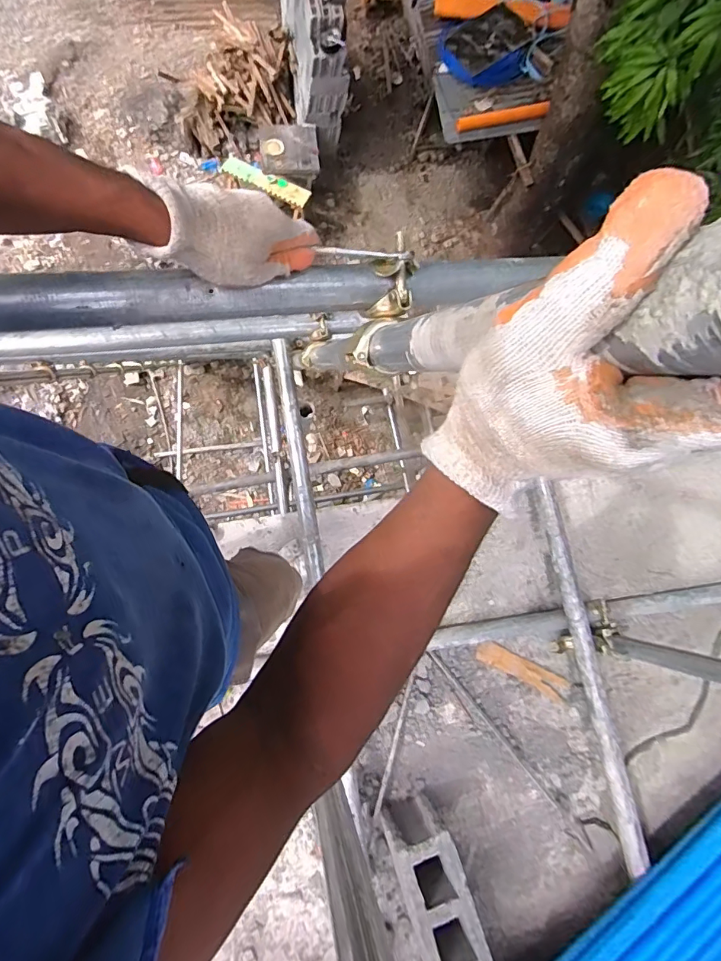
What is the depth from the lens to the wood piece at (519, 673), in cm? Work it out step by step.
Edges: (476, 646), (569, 695)
Physical span across the view ≈ 27.7 cm
Apparent span = √((569 - 476)² + (695 - 646)²) = 105 px
Focal length ≈ 470 px
Distance = focal length × physical span / apparent span = 470 × 27.7 / 105 = 124.0 cm
